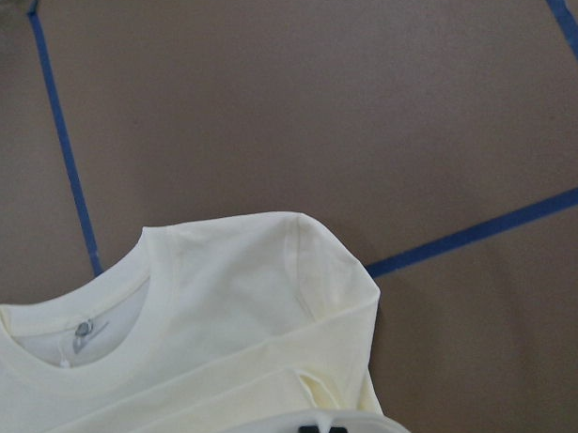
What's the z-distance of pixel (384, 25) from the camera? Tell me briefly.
Pixel (384, 25) sits about 32.5 centimeters away.

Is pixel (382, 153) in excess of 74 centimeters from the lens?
no

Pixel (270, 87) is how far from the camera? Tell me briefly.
That's 34.6 centimeters.

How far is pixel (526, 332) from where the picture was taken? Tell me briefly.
It's roughly 27.7 centimeters from the lens.

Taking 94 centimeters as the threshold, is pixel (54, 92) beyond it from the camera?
no

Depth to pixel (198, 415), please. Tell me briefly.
32.7 centimeters.

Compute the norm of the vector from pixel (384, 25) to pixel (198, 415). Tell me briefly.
Approximately 32.4 centimeters.

